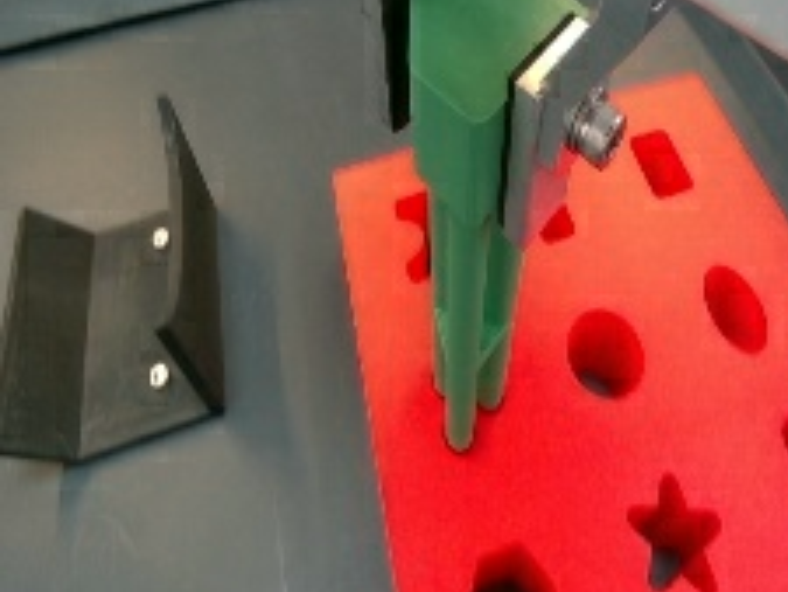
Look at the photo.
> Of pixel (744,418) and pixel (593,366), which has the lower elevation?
pixel (593,366)
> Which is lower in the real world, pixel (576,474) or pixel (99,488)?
pixel (99,488)
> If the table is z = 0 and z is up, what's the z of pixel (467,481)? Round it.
5 cm
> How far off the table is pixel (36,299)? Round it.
3 cm
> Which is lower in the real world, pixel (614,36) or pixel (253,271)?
pixel (253,271)
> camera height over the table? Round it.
28 cm
